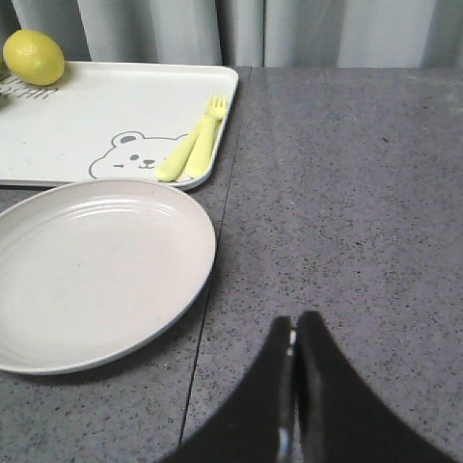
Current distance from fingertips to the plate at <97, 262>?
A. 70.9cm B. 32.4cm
B
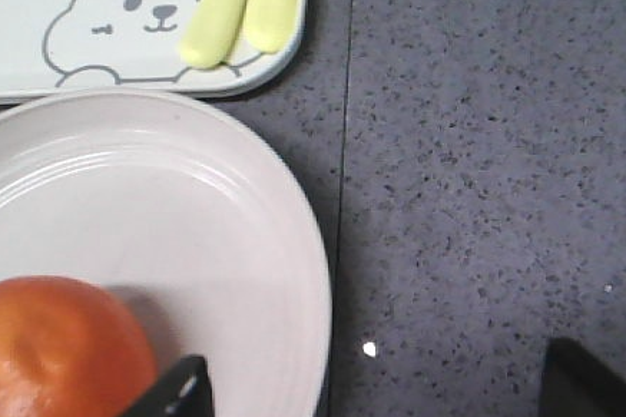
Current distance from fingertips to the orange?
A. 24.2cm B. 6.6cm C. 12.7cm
C
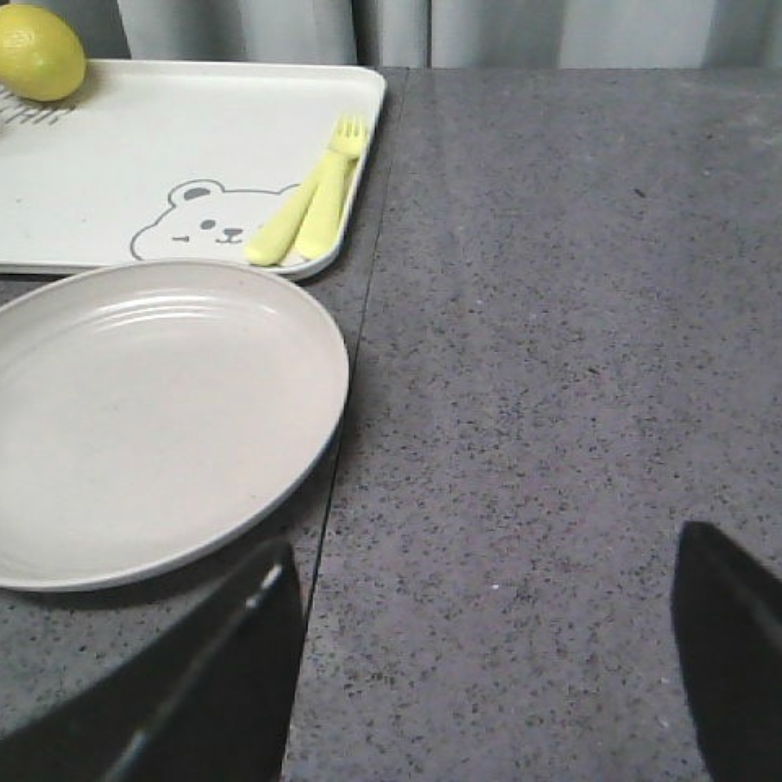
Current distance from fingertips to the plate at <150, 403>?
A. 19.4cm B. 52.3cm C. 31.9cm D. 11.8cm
C
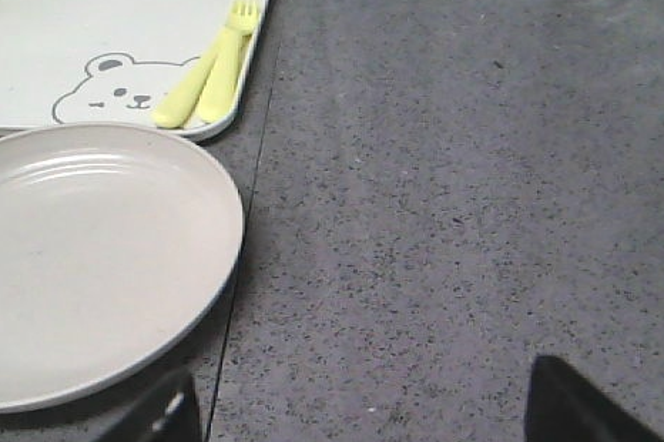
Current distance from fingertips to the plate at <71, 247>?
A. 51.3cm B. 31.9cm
B
